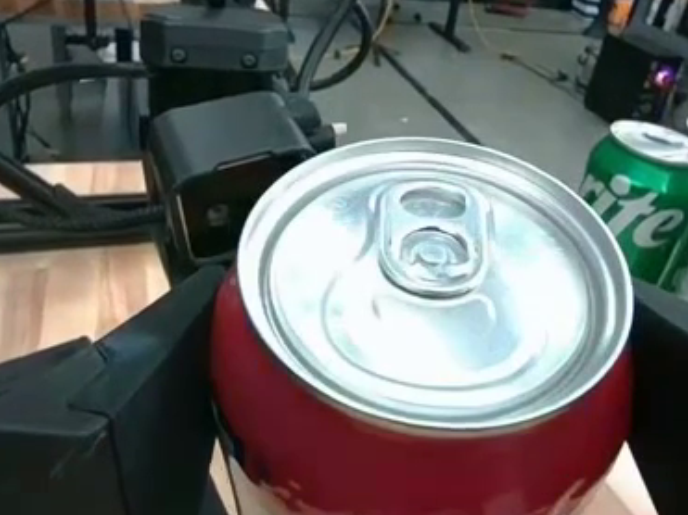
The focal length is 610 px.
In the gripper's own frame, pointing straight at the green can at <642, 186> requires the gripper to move down.
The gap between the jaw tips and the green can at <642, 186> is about 25.4 cm.
